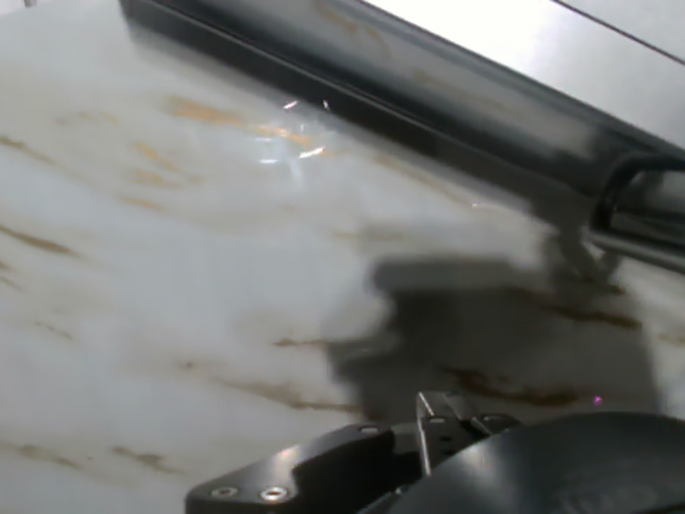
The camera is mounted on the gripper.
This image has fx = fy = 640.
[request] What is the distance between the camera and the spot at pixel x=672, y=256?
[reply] 30.4 centimetres
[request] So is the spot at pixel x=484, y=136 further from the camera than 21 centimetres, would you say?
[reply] yes
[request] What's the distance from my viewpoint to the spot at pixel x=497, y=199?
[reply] 47.8 centimetres
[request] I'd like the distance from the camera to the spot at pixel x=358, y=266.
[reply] 48.0 centimetres
